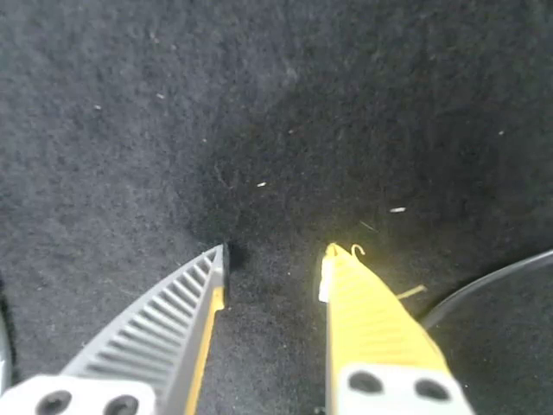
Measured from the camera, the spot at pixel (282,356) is 13cm away.
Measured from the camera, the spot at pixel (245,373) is 14cm away.
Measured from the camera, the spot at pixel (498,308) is 13cm away.
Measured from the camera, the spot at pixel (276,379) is 14cm away.
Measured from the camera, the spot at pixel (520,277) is 12cm away.
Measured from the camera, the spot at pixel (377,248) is 12cm away.
